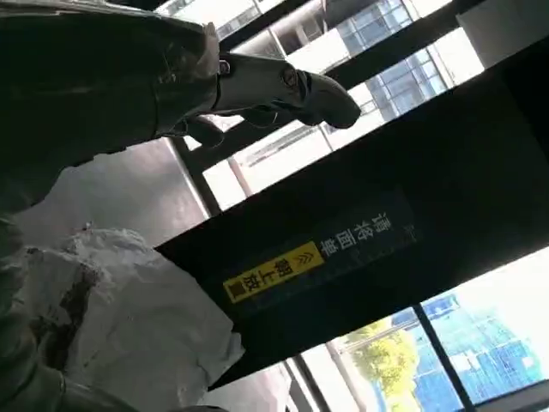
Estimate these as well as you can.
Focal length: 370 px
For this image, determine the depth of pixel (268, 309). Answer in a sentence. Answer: The distance from the camera to pixel (268, 309) is 31.3 cm.
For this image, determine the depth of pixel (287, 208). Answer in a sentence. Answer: The distance from the camera to pixel (287, 208) is 30.6 cm.
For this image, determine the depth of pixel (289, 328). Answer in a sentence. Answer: The distance from the camera to pixel (289, 328) is 31.0 cm.
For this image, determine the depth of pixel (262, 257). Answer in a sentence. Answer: The distance from the camera to pixel (262, 257) is 31.3 cm.
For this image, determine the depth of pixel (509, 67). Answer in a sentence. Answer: The distance from the camera to pixel (509, 67) is 26.7 cm.
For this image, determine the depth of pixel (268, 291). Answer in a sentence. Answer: The distance from the camera to pixel (268, 291) is 31.3 cm.
